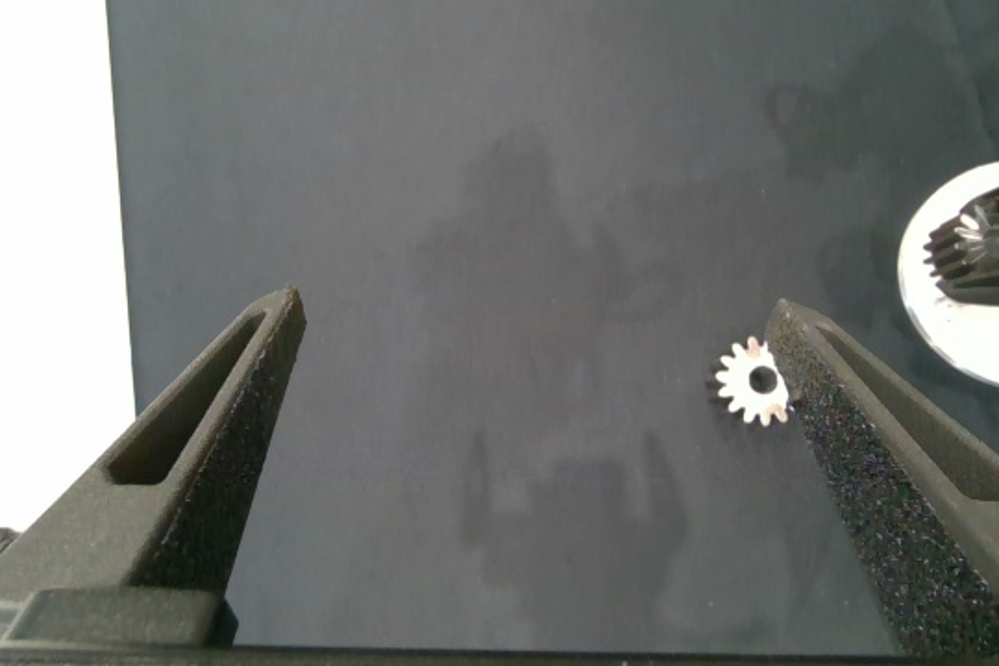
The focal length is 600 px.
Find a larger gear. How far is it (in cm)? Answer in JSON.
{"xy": [752, 380], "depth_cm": 36.4}
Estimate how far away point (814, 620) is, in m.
0.338
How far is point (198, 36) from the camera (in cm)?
47.2
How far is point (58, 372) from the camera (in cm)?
43.7
